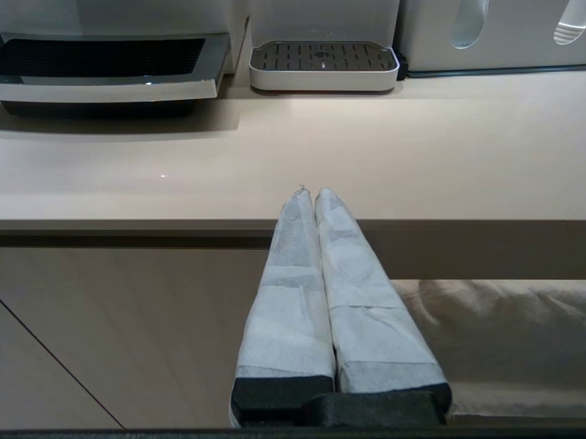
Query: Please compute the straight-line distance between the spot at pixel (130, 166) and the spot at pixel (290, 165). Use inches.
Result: 6.5
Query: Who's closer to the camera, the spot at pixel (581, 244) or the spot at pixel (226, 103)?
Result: spot at pixel (581, 244)
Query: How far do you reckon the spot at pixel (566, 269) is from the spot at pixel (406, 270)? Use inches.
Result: 6.4
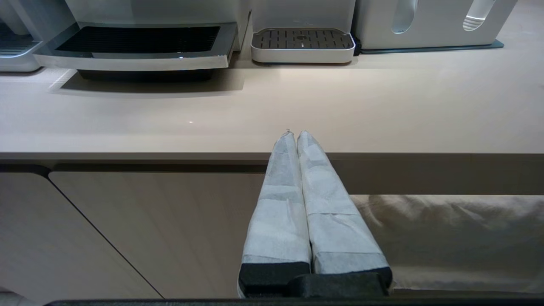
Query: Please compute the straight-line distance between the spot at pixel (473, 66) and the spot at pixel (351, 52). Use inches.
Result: 8.9
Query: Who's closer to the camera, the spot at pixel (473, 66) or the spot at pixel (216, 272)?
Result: spot at pixel (473, 66)
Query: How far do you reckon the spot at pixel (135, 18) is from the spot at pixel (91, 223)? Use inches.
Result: 14.6
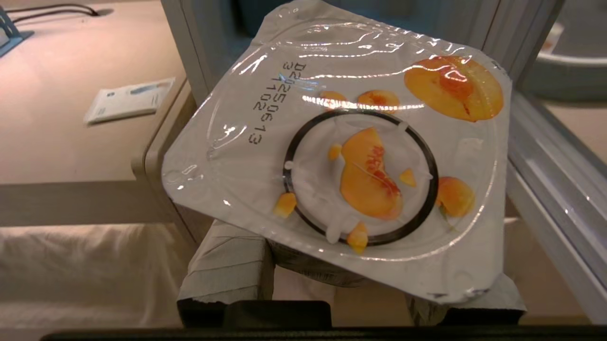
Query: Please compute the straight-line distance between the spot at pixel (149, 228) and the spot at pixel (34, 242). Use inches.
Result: 11.6
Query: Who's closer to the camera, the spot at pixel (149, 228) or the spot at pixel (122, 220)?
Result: spot at pixel (122, 220)
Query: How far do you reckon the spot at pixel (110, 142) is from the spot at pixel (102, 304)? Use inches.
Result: 21.3
